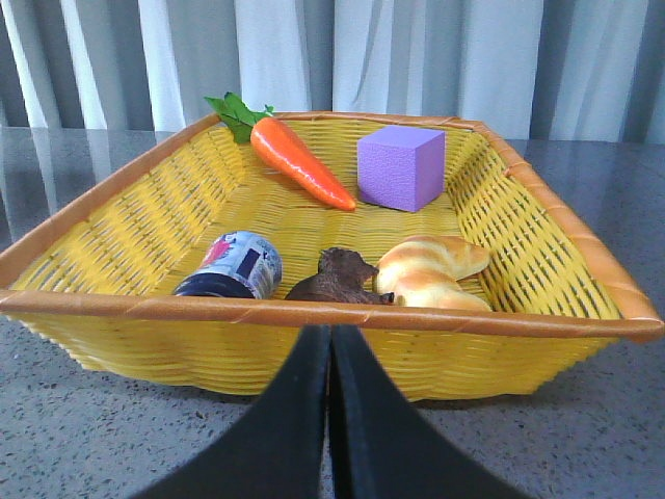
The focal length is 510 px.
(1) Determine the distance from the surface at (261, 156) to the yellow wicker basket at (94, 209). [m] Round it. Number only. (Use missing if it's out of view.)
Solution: 0.22
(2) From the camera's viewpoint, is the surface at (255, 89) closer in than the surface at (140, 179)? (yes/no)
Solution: no
